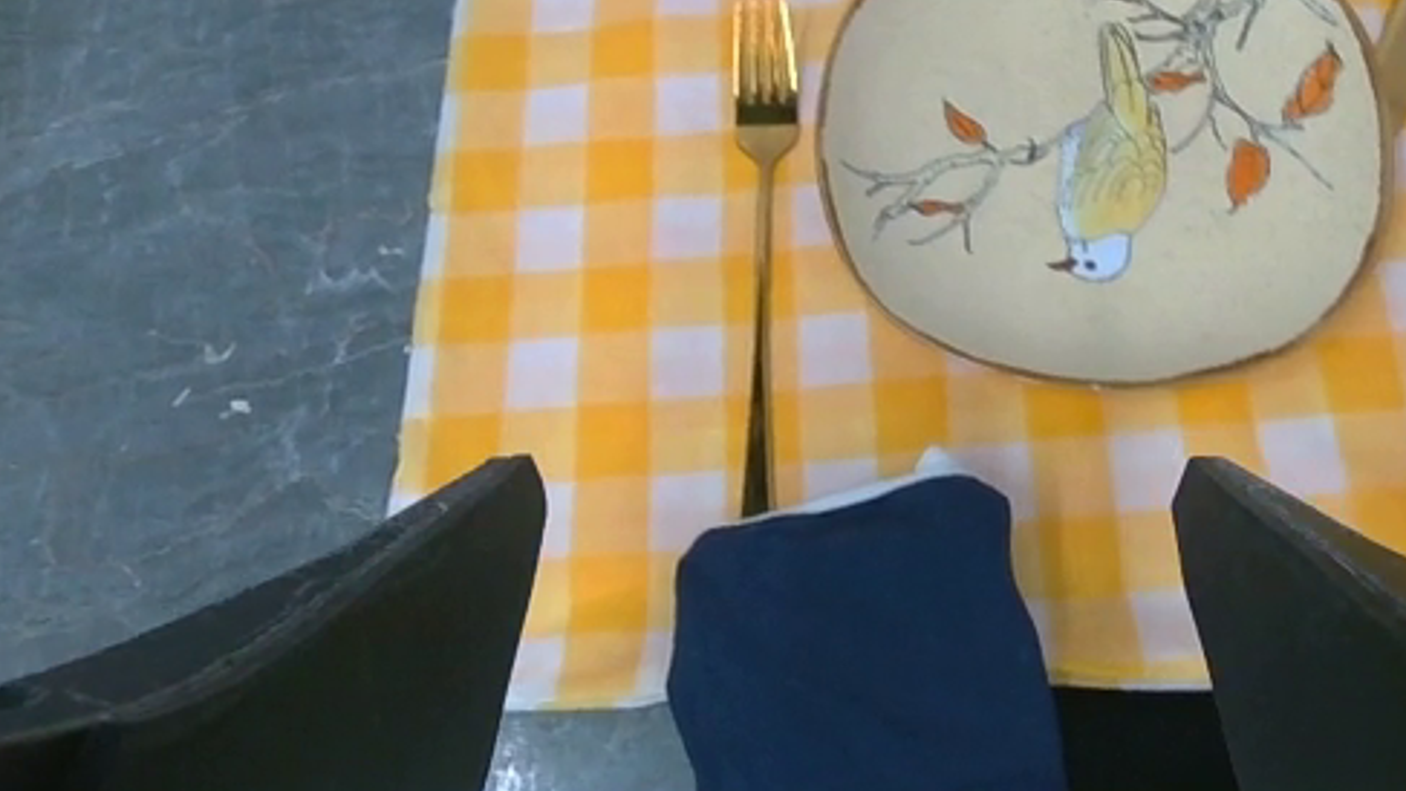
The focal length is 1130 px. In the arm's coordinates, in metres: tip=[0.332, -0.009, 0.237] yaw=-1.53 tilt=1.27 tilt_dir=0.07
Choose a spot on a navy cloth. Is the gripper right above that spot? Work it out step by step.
Navy cloth: at (856, 682)
Going straight down, the gripper lands at: (916, 649)
Gap right in the image ≈ -0.017 m
Gap up in the image ≈ -0.008 m
Image right, in the arm's axes = (cos(yaw), sin(yaw)) = (cos(-1.53), sin(-1.53)) = (0.041, -0.999)
Image up, in the arm's axes = (-sin(yaw), cos(yaw)) = (0.999, 0.041)
Move = gap right * image right + gap up * image up = -0.017 * (0.041, -0.999) + (-0.008) * (0.999, 0.041) = (-0.009, 0.017) m
Target = tip + move = (0.332, -0.009) + (-0.009, 0.017) = (0.323, 0.008) m
Length of the move = sqrt((-0.009)^2 + 0.017^2) = 0.019 m
Lined up (within 0.02 m)? 0.019 < 0.02, so yes
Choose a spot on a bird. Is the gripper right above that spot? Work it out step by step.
Bird: at (1112, 154)
Going straight down, the gripper lands at: (916, 649)
Gap right in the image ≈ 0.072 m
Gap up in the image ≈ 0.170 m
Image right, in the arm's axes = (cos(yaw), sin(yaw)) = (cos(-1.53), sin(-1.53)) = (0.041, -0.999)
Image up, in the arm's axes = (-sin(yaw), cos(yaw)) = (0.999, 0.041)
Move = gap right * image right + gap up * image up = 0.072 * (0.041, -0.999) + 0.170 * (0.999, 0.041) = (0.173, -0.065) m
Target = tip + move = (0.332, -0.009) + (0.173, -0.065) = (0.505, -0.074) m
Length of the move = sqrt(0.173^2 + (-0.065)^2) = 0.185 m
Lined up (within 0.02 m)? 0.185 >= 0.02, so no
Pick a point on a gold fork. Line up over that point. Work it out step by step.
Gold fork: at (766, 82)
Going straight down, the gripper lands at: (916, 649)
Gap right in the image ≈ -0.053 m
Gap up in the image ≈ 0.211 m
Image right, in the arm's axes = (cos(yaw), sin(yaw)) = (cos(-1.53), sin(-1.53)) = (0.041, -0.999)
Image up, in the arm's axes = (-sin(yaw), cos(yaw)) = (0.999, 0.041)
Move = gap right * image right + gap up * image up = -0.053 * (0.041, -0.999) + 0.211 * (0.999, 0.041) = (0.209, 0.062) m
Target = tip + move = (0.332, -0.009) + (0.209, 0.062) = (0.541, 0.053) m
Length of the move = sqrt(0.209^2 + 0.062^2) = 0.218 m
Lined up before the move (within 0.02 m)? 0.218 >= 0.02, so no
